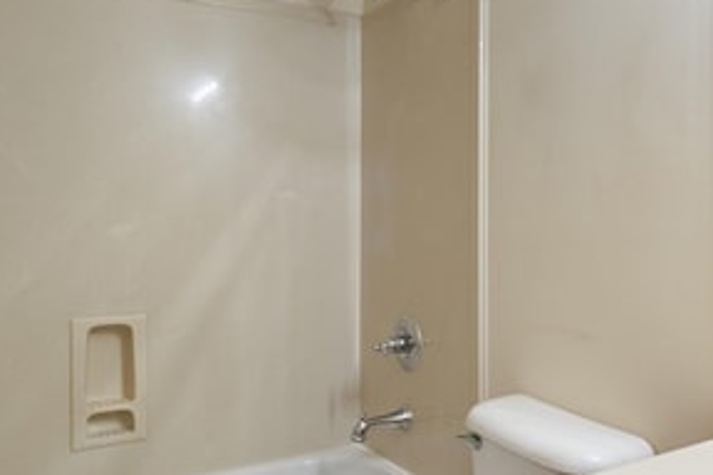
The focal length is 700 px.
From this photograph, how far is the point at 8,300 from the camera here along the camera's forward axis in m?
2.20

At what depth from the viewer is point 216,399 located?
241 cm

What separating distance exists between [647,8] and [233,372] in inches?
68.0

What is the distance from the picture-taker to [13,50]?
7.11 feet

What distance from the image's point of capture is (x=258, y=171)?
8.00ft

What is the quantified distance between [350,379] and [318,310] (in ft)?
0.92

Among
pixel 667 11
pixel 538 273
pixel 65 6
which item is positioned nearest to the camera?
pixel 667 11

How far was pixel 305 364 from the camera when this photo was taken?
2520mm

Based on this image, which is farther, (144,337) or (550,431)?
(144,337)

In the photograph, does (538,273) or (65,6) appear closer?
(538,273)

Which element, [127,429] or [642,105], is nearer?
[642,105]

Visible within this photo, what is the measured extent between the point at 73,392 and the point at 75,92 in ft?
2.83

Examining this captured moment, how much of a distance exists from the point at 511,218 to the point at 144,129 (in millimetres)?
1199

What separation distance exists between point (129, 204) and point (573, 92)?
1407 millimetres

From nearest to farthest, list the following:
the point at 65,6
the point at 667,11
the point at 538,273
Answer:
the point at 667,11 → the point at 538,273 → the point at 65,6

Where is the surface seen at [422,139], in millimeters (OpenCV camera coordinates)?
(212, -302, 2143)

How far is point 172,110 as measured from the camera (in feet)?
7.65

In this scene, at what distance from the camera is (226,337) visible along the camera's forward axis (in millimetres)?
2418

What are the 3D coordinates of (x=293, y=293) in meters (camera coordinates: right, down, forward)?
(-0.19, 0.18, 2.50)

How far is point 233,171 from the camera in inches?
94.8

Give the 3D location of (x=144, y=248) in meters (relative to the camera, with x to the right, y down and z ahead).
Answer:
(-0.61, 0.03, 2.32)

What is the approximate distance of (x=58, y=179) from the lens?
2.22 m

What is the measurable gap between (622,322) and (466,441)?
582 mm
